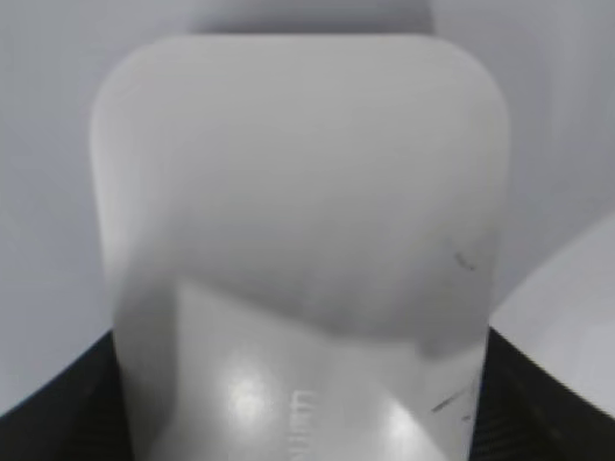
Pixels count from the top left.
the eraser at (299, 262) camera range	8.6 centimeters
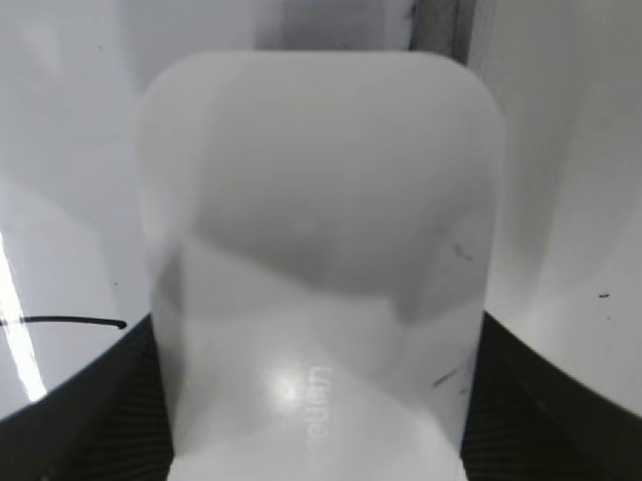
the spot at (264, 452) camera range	10.4 centimeters
